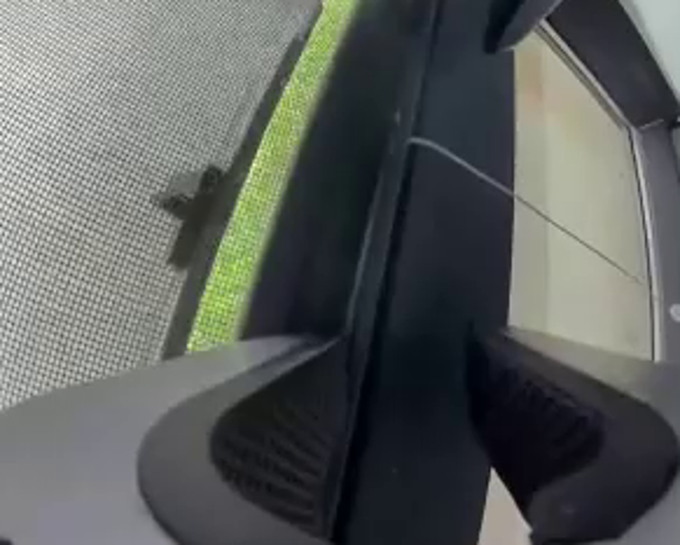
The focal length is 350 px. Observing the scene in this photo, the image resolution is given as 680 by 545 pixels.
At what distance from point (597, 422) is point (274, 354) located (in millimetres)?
66

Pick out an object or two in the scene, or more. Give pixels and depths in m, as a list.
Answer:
- bar (445, 176): 0.124 m

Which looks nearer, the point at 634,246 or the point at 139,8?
the point at 139,8

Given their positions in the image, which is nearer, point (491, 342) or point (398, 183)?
point (491, 342)

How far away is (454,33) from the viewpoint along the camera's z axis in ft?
0.448

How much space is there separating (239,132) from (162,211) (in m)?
0.131

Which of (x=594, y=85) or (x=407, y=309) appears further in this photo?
(x=594, y=85)

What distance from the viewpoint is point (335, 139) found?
0.111 meters

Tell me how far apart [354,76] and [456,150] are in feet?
0.164

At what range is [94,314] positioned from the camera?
0.348 metres

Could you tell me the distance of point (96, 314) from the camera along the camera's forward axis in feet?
1.147

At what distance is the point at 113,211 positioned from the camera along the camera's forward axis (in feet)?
1.150

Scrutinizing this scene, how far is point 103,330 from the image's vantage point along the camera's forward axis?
0.356 meters

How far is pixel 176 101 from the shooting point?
0.379 meters

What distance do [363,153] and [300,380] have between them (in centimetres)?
7.3

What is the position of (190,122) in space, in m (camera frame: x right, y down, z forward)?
(-0.187, -0.169, 0.395)

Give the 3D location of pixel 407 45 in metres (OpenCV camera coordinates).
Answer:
(0.025, -0.091, 0.120)

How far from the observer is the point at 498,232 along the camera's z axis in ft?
0.463
